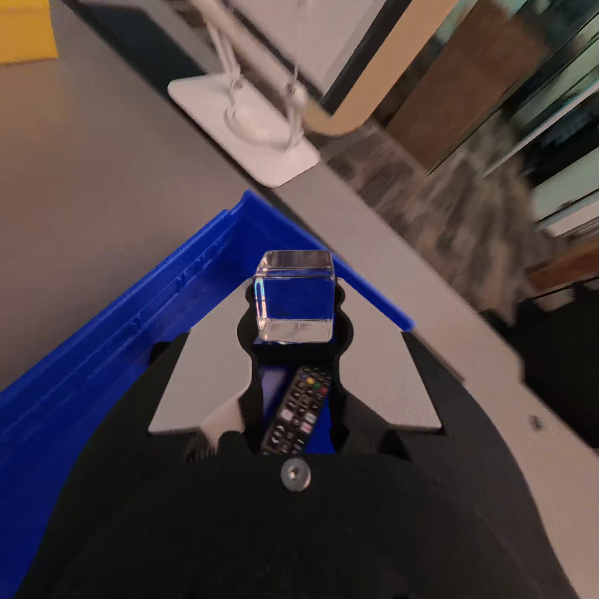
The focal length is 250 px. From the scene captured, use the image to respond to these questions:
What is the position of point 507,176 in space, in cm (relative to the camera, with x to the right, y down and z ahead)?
(287.4, -170.3, 346.8)

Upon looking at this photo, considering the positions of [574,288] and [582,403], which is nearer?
[582,403]

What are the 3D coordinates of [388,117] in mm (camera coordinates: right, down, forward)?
(819, -1682, 2318)

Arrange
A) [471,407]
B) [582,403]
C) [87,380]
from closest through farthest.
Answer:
1. [471,407]
2. [87,380]
3. [582,403]

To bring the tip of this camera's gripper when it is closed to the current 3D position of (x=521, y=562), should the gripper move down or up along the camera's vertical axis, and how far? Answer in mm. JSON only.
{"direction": "down", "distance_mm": 57}

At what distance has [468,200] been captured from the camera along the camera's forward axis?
2540mm

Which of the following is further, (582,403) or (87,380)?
(582,403)

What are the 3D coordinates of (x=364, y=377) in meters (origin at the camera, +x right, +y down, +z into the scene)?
(0.019, 0.023, 0.075)

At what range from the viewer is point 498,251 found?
2.34m

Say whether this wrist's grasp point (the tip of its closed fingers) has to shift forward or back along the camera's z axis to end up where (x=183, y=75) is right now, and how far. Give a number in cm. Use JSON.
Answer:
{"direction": "forward", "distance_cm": 25.4}

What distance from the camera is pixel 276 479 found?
1.96 inches

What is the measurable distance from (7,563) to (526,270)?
10.687 feet

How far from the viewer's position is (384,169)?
2070 millimetres

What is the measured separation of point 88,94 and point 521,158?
586.4 centimetres

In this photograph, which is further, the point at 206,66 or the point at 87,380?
the point at 206,66

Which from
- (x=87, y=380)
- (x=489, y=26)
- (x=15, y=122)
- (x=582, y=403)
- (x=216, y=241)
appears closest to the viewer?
(x=87, y=380)

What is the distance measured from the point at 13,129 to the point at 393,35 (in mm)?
392

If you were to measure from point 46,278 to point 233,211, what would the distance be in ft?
0.58

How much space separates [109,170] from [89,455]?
34.4 cm

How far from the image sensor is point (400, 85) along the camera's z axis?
96.72 inches

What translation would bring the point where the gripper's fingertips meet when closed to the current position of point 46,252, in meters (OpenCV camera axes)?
(-0.233, -0.031, 0.080)

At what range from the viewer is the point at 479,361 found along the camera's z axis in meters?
0.44

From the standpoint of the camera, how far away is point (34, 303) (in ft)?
0.70

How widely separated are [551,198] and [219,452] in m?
4.71

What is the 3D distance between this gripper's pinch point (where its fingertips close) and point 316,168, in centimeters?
38.5

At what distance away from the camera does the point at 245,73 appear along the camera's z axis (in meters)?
0.52

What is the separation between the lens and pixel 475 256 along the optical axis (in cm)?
210.9
